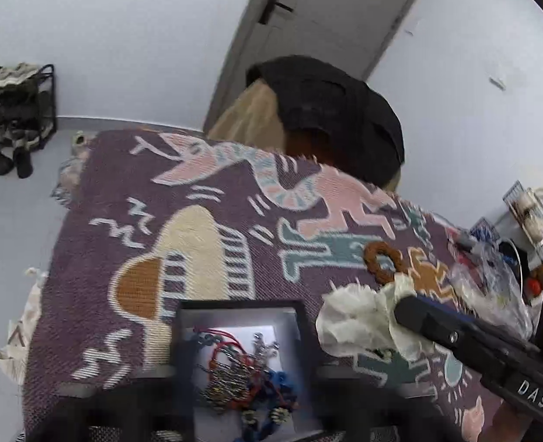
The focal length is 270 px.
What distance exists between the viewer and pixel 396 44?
1298 mm

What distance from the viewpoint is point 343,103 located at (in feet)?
2.037

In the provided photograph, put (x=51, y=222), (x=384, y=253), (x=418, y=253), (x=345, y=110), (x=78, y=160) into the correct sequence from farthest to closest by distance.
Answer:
(x=51, y=222), (x=345, y=110), (x=418, y=253), (x=384, y=253), (x=78, y=160)

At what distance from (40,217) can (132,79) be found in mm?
937

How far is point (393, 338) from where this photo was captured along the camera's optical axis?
13.2 cm

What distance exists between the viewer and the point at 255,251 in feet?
1.018

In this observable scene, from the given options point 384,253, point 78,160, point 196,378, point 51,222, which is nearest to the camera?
point 196,378

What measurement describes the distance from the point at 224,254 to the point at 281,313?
102 mm

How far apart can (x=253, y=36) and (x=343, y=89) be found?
0.993m

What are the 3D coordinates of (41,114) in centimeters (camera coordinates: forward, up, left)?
(103.6, 68.3, 129.5)

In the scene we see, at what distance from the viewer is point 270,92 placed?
21.83 inches

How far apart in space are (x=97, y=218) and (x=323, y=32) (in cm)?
162.0

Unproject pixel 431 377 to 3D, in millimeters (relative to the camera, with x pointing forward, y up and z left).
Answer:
(293, -217, -244)

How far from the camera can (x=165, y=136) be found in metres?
0.353

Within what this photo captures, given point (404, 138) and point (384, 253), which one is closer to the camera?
point (384, 253)

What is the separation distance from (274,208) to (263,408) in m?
0.260

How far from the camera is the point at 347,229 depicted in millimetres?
422

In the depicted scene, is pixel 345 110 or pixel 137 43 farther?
pixel 137 43

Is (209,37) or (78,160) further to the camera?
(209,37)

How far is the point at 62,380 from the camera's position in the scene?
0.128m

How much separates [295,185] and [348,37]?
4.853ft

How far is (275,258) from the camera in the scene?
1.033 ft

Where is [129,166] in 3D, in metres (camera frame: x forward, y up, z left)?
(0.310, 0.075, 0.183)
